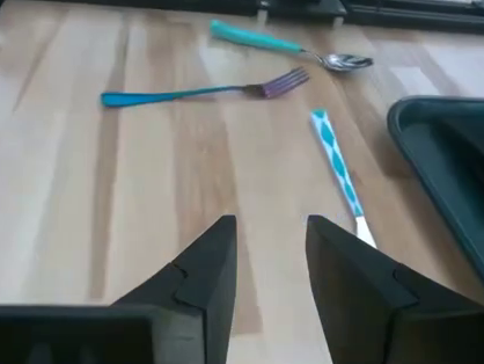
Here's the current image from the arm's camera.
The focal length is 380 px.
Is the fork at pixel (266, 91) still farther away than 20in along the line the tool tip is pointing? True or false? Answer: False.
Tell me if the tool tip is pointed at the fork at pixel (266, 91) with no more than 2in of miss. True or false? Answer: True.
